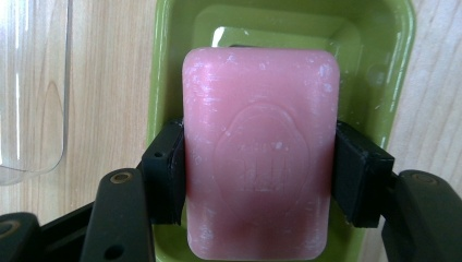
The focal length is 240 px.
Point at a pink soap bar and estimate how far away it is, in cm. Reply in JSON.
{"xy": [260, 92], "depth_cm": 7.7}
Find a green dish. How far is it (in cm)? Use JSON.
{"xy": [361, 30], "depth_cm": 9.7}
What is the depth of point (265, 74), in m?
0.077
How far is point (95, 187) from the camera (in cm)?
14.4
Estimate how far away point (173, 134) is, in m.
0.086
